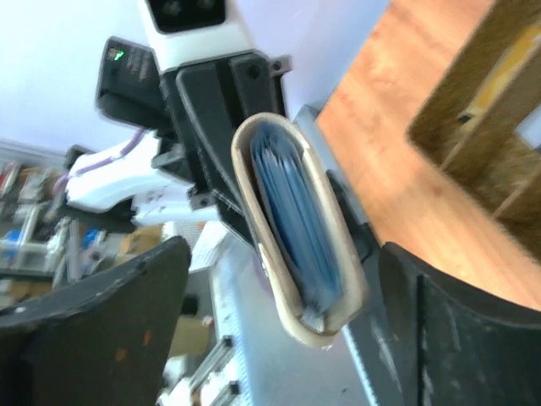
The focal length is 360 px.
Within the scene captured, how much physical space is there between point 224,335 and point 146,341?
0.87 m

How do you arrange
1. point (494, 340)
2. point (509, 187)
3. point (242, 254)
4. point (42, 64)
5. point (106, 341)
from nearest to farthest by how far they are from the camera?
point (494, 340)
point (106, 341)
point (509, 187)
point (42, 64)
point (242, 254)

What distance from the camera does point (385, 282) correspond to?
134mm

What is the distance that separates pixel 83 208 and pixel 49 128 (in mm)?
348

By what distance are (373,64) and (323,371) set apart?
0.53 m

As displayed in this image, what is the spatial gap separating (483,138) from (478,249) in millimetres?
125

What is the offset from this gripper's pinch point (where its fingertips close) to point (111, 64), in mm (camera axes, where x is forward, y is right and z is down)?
(116, -119, -116)

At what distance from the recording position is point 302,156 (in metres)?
0.14

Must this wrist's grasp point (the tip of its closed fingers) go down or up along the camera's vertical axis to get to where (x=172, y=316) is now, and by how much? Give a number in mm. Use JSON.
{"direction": "down", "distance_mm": 24}

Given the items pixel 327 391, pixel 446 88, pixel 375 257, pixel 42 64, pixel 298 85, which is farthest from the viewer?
pixel 298 85

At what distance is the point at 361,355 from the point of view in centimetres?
51.5

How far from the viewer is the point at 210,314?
3.515ft

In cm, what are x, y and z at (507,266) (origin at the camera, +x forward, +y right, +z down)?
(36.1, 24.9, 6.6)

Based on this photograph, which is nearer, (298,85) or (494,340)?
(494,340)

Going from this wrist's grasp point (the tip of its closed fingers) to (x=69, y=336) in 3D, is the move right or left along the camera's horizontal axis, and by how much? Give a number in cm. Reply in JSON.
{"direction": "left", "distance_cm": 4.6}

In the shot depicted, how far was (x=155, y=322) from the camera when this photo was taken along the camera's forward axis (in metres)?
0.12

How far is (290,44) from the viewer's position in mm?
706

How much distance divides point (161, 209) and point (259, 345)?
41.2 centimetres

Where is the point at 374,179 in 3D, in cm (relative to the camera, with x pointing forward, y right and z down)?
(57.0, 16.7, -3.7)

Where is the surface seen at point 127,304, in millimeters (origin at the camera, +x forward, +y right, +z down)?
(99, -38, 27)

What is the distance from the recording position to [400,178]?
52.1 cm

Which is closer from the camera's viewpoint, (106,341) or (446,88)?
(106,341)

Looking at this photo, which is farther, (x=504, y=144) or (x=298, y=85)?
(x=298, y=85)

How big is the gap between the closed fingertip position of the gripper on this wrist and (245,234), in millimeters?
88

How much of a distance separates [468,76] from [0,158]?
2.734ft

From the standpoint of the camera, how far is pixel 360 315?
20.94 inches

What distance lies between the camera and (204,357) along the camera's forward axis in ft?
3.39
